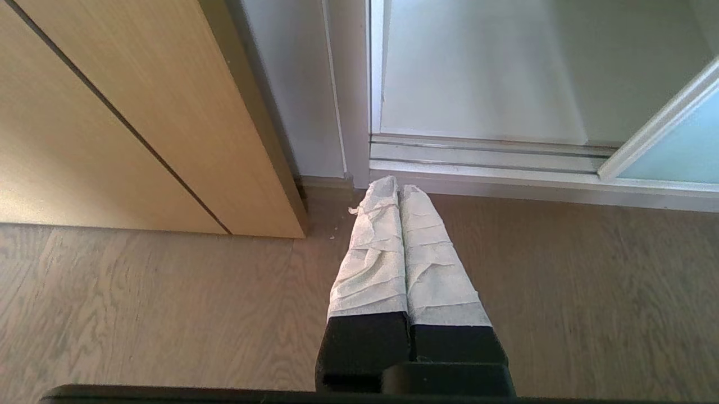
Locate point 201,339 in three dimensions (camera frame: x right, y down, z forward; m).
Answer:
(-0.292, 0.240, 0.661)

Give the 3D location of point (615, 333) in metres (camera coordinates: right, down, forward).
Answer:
(0.467, 0.231, 0.672)

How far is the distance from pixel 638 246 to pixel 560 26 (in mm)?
569

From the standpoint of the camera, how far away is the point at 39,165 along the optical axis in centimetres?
51.1

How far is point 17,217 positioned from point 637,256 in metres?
1.251

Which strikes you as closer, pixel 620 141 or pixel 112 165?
pixel 112 165

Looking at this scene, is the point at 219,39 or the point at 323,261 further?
the point at 323,261

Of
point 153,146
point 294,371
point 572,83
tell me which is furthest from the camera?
point 572,83

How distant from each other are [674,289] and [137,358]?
1015mm

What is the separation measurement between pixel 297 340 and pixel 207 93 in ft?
1.525

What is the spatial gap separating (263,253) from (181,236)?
0.575ft

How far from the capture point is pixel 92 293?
2.308 ft

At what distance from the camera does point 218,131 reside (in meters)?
0.411

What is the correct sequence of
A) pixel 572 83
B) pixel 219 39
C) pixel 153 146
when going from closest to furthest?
1. pixel 219 39
2. pixel 153 146
3. pixel 572 83

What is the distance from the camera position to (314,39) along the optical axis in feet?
1.439

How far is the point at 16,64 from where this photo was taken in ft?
1.106

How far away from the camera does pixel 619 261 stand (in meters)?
0.731

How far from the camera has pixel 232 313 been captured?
0.681m

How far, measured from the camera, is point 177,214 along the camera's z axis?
64.3cm

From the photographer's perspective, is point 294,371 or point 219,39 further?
point 294,371

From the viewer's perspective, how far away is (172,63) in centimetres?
32.3

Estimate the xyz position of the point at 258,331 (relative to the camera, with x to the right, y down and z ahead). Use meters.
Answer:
(-0.189, 0.226, 0.666)

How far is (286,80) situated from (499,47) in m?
0.623
